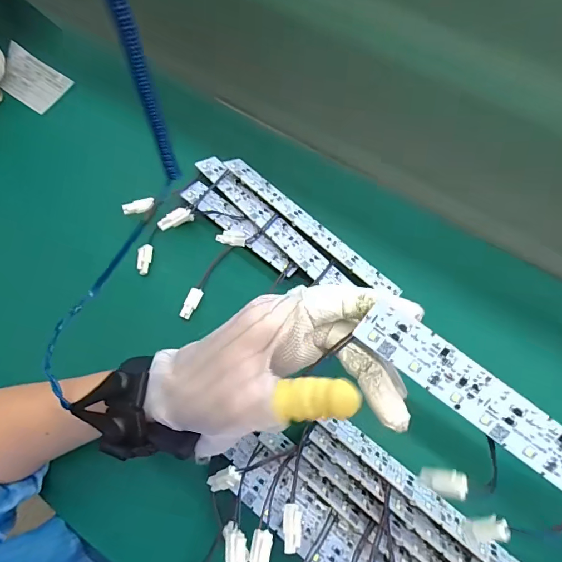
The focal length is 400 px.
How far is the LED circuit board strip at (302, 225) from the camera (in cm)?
35.2
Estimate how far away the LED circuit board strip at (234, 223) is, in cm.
35.6
